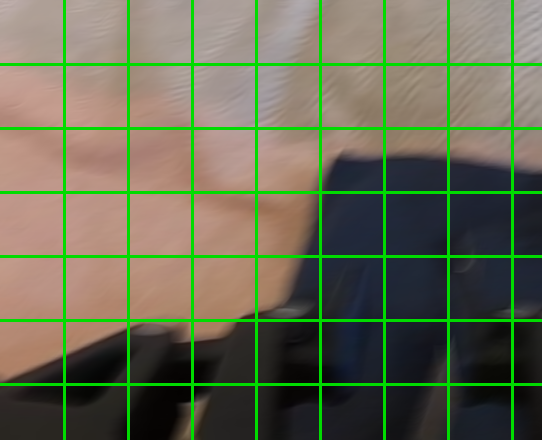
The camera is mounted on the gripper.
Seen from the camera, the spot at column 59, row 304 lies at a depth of 238 mm.
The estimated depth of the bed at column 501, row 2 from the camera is 223 mm.
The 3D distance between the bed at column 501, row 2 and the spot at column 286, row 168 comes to 108 mm.
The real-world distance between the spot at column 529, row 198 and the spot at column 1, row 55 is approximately 319 mm.
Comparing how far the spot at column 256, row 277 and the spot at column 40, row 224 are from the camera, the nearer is the spot at column 256, row 277.
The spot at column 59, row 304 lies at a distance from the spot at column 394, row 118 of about 150 mm.
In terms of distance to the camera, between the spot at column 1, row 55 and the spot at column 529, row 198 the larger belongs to the spot at column 1, row 55.
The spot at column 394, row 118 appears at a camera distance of 226 mm.
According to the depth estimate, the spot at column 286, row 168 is 237 mm from the camera.
